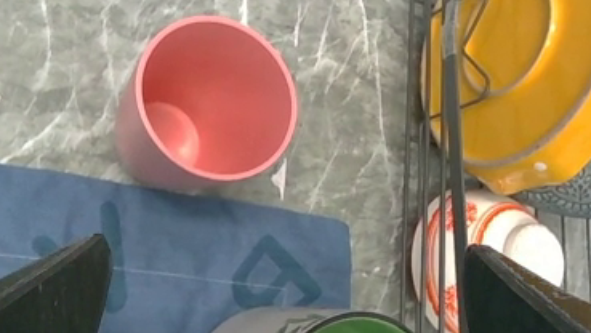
If this photo were flipped vertically, would the pink cup appear on the left or right side of the gripper? Return JSON. Answer: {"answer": "left"}
If a wipe transition reveals the image starting from the left edge, is the gripper revealed after or before the pink cup? Return JSON. Answer: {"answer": "after"}
